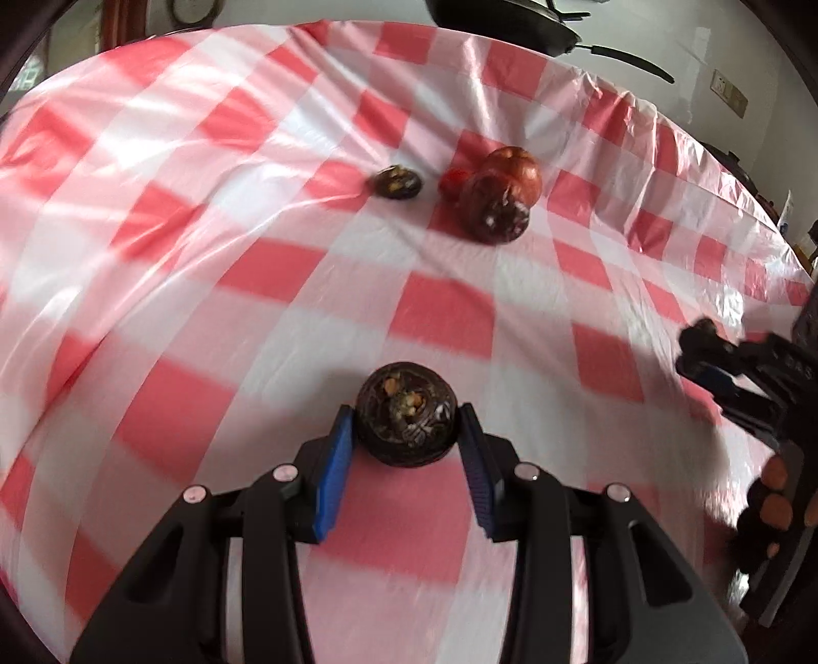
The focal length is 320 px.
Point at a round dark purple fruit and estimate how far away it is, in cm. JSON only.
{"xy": [406, 414], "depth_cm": 10.5}
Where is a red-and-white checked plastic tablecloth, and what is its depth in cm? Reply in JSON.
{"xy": [450, 317], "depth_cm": 18.1}
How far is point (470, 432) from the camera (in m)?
0.10
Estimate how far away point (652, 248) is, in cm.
29.2
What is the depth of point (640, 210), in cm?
27.3
